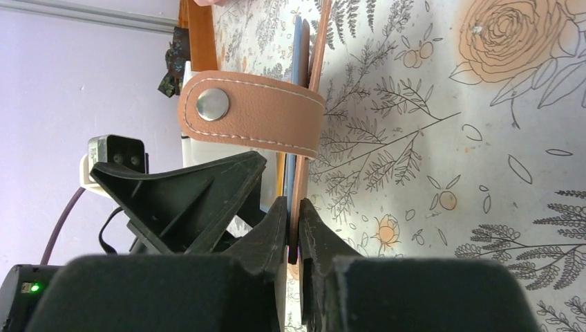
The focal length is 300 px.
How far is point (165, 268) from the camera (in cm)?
3.3
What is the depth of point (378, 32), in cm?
18.2
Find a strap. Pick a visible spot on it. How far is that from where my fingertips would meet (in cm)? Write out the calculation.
Where the fingertips would meet: at (294, 206), depth ≈ 14.9 cm
Strap: at (271, 120), depth ≈ 9.6 cm
Forward = object depth - fingertip depth = 9.6 - 14.9 = -5.3 cm
Right of the fingertips ≈ -0.7 cm
Down from the fingertips ≈ -3.4 cm
Straight-line distance = sqrt(forward^2 + right^2 + down^2) = sqrt((-5.3)^2 + (-0.7)^2 + (-3.4)^2) = 6.3 cm
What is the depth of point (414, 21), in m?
0.157
